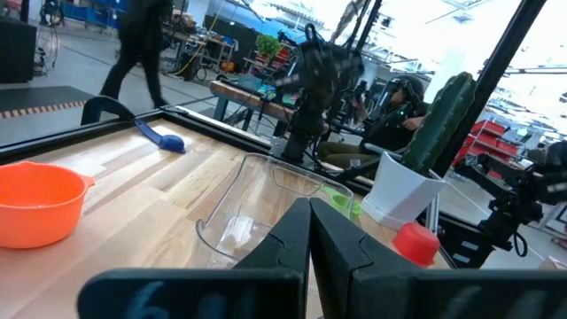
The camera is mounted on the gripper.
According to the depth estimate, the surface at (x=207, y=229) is 404 millimeters from the camera.
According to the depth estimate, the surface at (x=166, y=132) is 683 millimeters from the camera.
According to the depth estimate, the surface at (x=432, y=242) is 525 millimeters from the camera.
